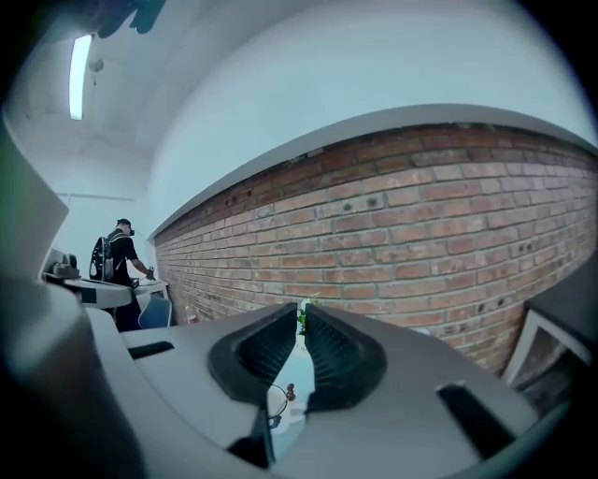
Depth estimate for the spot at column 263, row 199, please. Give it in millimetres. The camera is 624 millimeters from the spot at column 263, row 199.
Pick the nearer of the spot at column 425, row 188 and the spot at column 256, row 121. The spot at column 425, row 188 is nearer.
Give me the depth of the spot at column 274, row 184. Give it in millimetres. I'd estimate 597 millimeters.
